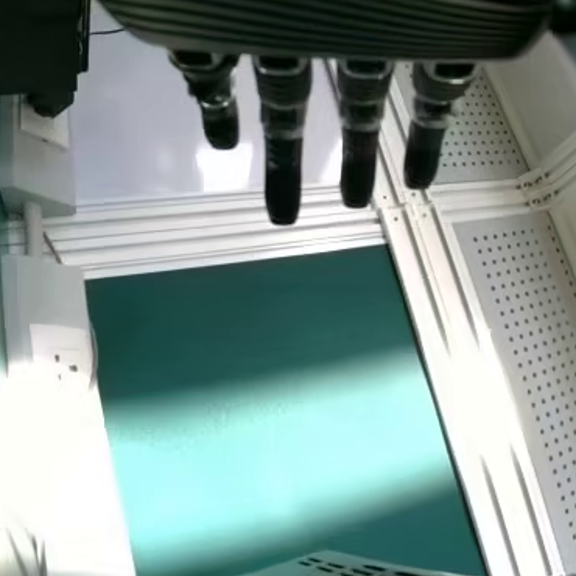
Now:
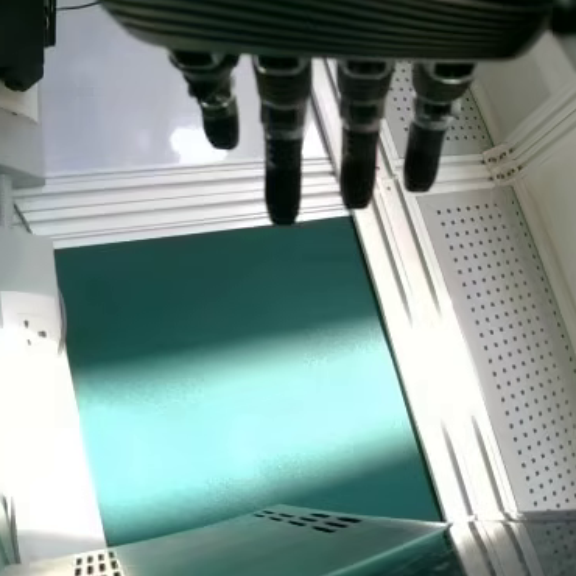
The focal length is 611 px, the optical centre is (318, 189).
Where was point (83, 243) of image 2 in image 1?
[114, 273]
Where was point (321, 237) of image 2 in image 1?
[356, 265]
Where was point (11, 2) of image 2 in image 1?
[44, 26]
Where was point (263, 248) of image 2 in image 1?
[298, 276]
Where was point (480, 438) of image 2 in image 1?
[521, 476]
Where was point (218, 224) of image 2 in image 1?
[253, 254]
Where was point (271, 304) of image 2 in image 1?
[307, 335]
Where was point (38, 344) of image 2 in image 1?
[69, 379]
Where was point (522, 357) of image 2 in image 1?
[560, 386]
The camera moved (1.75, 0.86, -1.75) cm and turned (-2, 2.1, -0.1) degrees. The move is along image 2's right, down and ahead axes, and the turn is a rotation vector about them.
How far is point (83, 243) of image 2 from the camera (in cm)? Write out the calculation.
Same point in image 1: (114, 273)
Lens distortion: too large to triangulate
Estimated depth ≈ 66.1 cm
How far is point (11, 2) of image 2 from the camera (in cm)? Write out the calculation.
Same point in image 1: (44, 26)
Lens distortion: too large to triangulate
Estimated depth ≈ 38.4 cm
